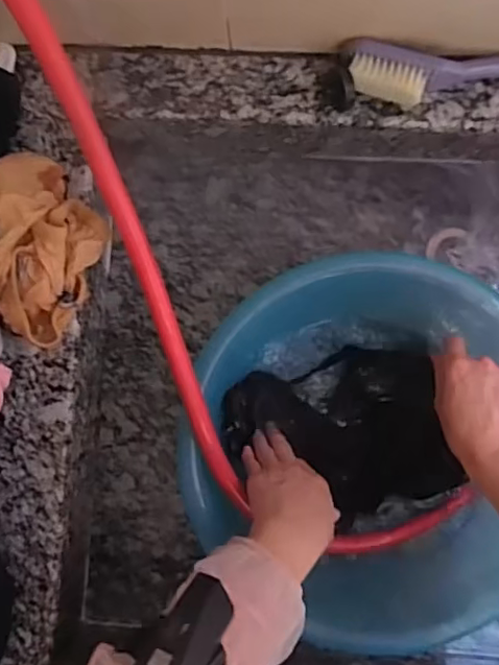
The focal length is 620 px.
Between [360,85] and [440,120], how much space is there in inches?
3.02

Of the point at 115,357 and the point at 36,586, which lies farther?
the point at 115,357

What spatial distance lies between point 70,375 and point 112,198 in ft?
0.512

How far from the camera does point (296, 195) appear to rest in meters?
0.688

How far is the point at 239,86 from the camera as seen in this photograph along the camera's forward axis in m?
0.536

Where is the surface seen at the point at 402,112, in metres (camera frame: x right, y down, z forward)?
(0.130, -0.187, 0.527)

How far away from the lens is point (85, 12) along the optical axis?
496 mm

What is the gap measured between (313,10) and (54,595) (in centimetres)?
53.8

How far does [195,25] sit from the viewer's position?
1.729ft

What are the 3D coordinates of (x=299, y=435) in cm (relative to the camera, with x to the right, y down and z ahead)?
(5.1, 10.7, 64.1)

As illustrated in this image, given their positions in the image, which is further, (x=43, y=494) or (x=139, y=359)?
(x=139, y=359)

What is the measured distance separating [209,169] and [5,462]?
0.383 metres

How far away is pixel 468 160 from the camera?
67.6 cm

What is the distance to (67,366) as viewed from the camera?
1.705ft

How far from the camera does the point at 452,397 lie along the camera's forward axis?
1.842ft

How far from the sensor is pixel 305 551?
0.472m

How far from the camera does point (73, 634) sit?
65.3 centimetres

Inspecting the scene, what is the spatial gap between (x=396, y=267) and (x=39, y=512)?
38.8cm

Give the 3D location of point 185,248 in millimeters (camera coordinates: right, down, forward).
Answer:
(-73, -95, 696)

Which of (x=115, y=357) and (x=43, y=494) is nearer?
(x=43, y=494)

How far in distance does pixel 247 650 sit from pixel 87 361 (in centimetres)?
34.3
